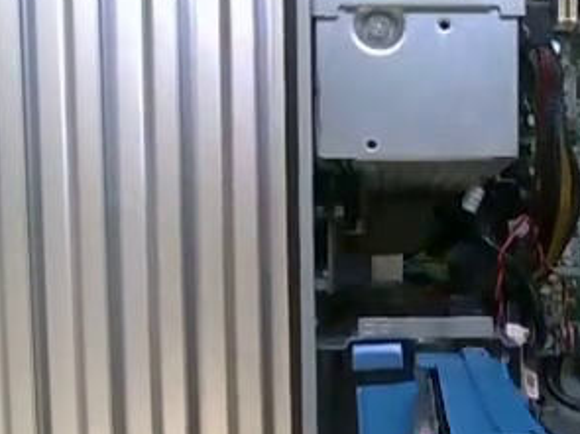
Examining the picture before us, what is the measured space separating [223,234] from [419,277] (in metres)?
0.137

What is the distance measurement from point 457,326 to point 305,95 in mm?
86

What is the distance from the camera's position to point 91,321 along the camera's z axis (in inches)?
16.60

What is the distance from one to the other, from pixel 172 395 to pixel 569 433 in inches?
8.16

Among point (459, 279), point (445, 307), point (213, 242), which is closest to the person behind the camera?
point (445, 307)

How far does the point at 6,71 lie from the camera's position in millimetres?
433

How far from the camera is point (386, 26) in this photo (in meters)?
0.243

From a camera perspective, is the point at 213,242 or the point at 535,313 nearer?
the point at 535,313

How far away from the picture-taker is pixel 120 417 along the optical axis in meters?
0.418

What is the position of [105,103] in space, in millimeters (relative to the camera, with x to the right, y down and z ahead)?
(-92, -57, 426)

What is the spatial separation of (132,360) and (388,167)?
0.723 feet

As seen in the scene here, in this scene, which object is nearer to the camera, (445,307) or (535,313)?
(445,307)

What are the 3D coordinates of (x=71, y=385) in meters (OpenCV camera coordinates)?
(-0.113, 0.089, 0.421)

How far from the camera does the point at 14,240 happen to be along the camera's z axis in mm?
428

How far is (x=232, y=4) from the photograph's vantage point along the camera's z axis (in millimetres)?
421

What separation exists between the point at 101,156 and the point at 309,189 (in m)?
0.212

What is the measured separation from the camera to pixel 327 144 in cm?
24.3

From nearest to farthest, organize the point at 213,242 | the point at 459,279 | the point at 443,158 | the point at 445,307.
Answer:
1. the point at 443,158
2. the point at 445,307
3. the point at 459,279
4. the point at 213,242

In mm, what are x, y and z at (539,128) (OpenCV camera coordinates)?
(102, -36, 311)

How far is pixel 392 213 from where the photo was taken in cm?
30.4

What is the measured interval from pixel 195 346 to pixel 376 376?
0.187 meters

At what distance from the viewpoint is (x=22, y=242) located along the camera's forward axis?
427 millimetres

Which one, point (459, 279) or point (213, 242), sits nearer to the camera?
point (459, 279)
